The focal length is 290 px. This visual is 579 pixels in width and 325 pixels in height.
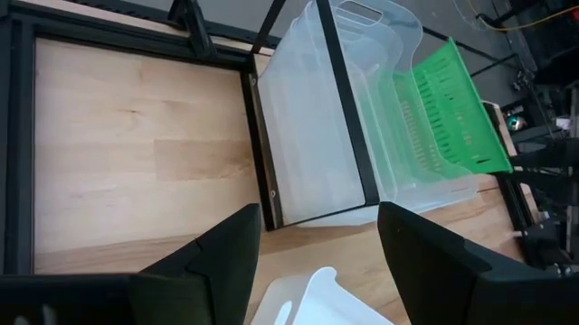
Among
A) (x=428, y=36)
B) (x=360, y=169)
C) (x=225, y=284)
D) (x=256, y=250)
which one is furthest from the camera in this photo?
(x=428, y=36)

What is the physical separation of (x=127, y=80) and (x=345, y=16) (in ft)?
0.740

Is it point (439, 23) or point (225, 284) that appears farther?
point (439, 23)

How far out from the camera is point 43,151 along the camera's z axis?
9.26 inches

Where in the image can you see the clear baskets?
(312,135)

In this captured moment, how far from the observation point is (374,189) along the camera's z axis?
176 millimetres

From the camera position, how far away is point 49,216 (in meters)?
0.226

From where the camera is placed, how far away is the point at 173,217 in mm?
276

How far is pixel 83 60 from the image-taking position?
27.1 centimetres

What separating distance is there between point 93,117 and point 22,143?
0.057 meters

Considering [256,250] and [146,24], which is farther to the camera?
[146,24]

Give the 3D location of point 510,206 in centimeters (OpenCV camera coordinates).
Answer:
(52.2, 9.8, 69.4)

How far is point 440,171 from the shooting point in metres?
0.302

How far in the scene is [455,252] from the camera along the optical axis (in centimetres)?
6.6

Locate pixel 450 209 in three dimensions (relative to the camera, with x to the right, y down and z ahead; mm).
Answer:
(300, 84, 551)

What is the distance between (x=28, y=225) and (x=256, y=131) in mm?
224

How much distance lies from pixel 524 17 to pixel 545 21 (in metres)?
0.245

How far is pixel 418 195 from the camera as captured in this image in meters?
0.304
